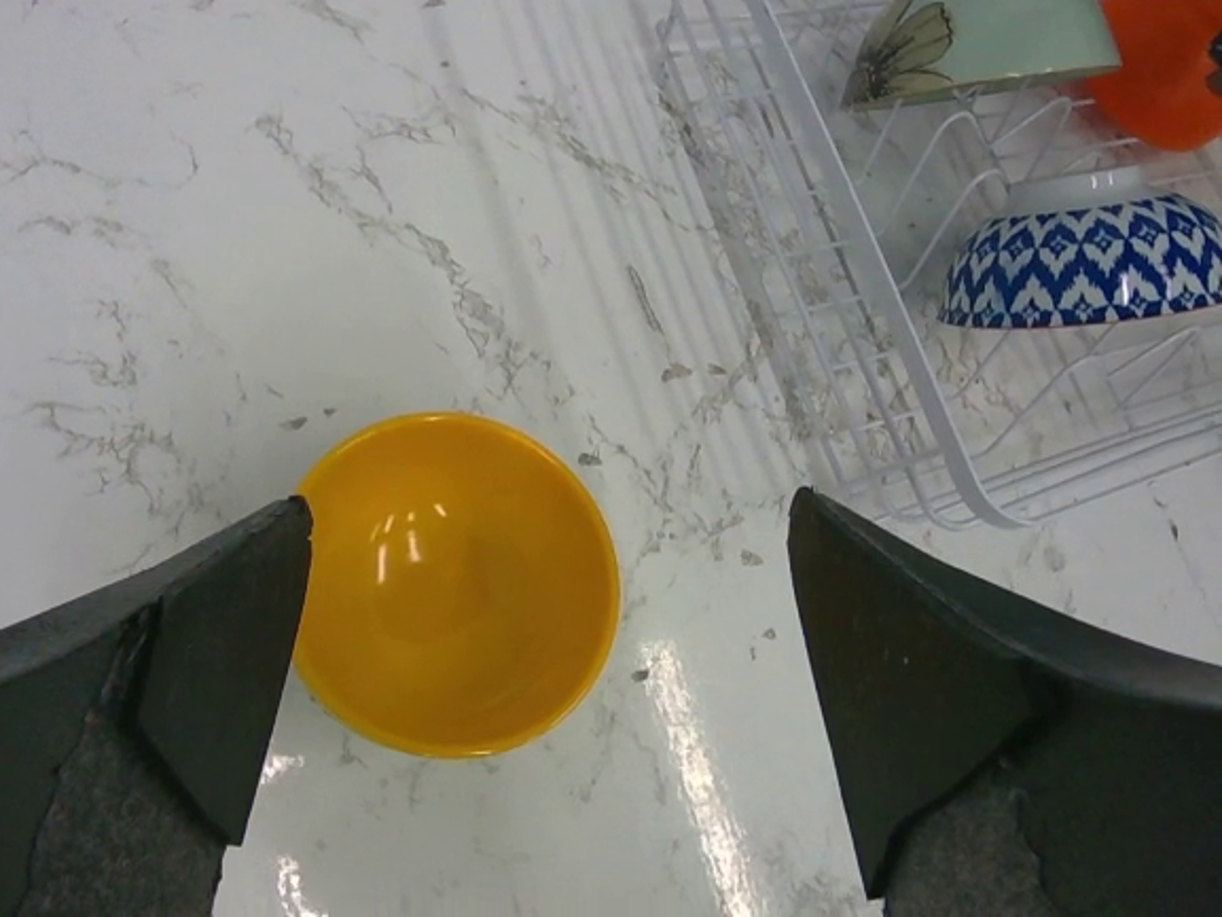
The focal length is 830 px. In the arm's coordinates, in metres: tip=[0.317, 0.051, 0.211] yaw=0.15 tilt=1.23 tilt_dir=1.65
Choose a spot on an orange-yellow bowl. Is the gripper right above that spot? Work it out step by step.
Orange-yellow bowl: pixel (462, 608)
Where the gripper would land: (466, 614)
Offset right in the picture ≈ -0.001 m
Offset up in the picture ≈ 0.001 m
Picture right, in the arm's axes = (cos(yaw), sin(yaw)) = (cos(0.15), sin(0.15)) = (0.989, 0.149)
Picture up, in the arm's axes = (-sin(yaw), cos(yaw)) = (-0.149, 0.989)
Move = offset right × picture right + offset up × picture up = -0.001 × (0.989, 0.149) + 0.001 × (-0.149, 0.989) = (-0.001, 0.001) m
Target = tip + move = (0.317, 0.051) + (-0.001, 0.001) = (0.316, 0.052) m
Length of the move = √((-0.001)² + 0.001²) = 0.001 m
Lined up (within 0.02 m)? 0.001 < 0.02, so yes
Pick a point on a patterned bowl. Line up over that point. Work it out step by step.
Patterned bowl: pixel (1098, 248)
Where the gripper would land: (466, 614)
Offset right in the picture ≈ 0.235 m
Offset up in the picture ≈ 0.133 m
Picture right, in the arm's axes = (cos(yaw), sin(yaw)) = (cos(0.15), sin(0.15)) = (0.989, 0.149)
Picture up, in the arm's axes = (-sin(yaw), cos(yaw)) = (-0.149, 0.989)
Move = offset right × picture right + offset up × picture up = 0.235 × (0.989, 0.149) + 0.133 × (-0.149, 0.989) = (0.213, 0.167) m
Target = tip + move = (0.317, 0.051) + (0.213, 0.167) = (0.530, 0.218) m
Length of the move = √(0.213² + 0.167²) = 0.271 m
Lined up to begin with (within 0.02 m)? 0.271 ≥ 0.02, so no
